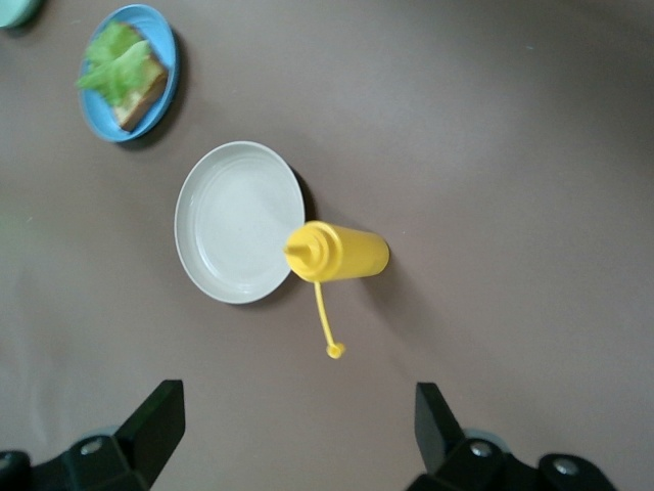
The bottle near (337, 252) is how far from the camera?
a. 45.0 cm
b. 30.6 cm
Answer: b
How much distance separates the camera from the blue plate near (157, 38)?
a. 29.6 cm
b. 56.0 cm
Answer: b
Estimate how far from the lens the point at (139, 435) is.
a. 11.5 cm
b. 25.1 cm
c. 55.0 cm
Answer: a
